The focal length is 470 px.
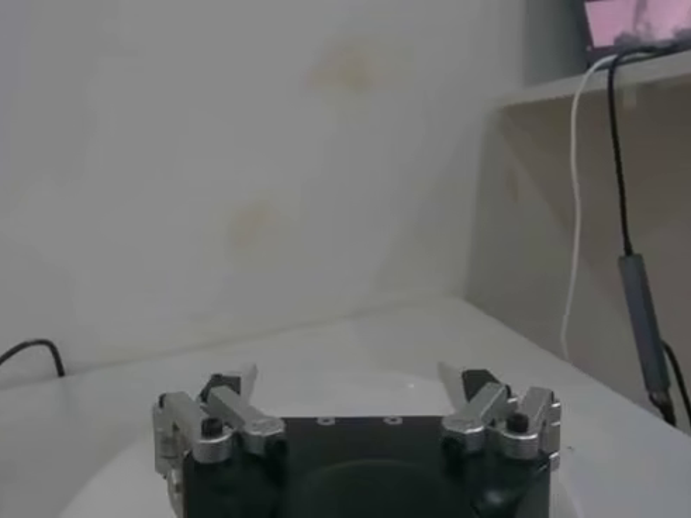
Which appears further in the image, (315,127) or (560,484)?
(315,127)

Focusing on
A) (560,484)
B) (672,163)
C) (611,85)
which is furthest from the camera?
(672,163)

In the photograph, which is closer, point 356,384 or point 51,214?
point 356,384

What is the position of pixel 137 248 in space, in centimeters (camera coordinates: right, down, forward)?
(-25.3, -1.3, 55.1)

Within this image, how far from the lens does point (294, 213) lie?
0.60 metres

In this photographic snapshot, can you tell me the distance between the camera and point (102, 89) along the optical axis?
510mm

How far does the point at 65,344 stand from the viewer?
549 millimetres

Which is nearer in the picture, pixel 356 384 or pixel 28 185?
pixel 356 384

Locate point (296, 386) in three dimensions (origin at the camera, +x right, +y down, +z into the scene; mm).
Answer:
(-50, 128, 462)

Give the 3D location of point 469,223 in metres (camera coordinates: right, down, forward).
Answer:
(0.176, -0.051, 0.672)

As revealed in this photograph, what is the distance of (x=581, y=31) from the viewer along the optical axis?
58.5cm

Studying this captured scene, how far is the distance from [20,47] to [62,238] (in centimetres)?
20.8

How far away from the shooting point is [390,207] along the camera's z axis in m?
0.63

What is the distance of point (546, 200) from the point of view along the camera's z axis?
0.70 meters

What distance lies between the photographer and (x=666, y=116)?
707mm

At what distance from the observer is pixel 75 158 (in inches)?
20.27

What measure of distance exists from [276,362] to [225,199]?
208 mm

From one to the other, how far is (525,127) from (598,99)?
11.0cm

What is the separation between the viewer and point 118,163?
1.734 feet

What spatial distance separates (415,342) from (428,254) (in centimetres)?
16.5

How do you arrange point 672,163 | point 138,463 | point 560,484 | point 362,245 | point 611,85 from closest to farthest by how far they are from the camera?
point 560,484 → point 138,463 → point 611,85 → point 362,245 → point 672,163

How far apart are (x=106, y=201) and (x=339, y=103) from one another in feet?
1.01

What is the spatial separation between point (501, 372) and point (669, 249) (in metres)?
0.50
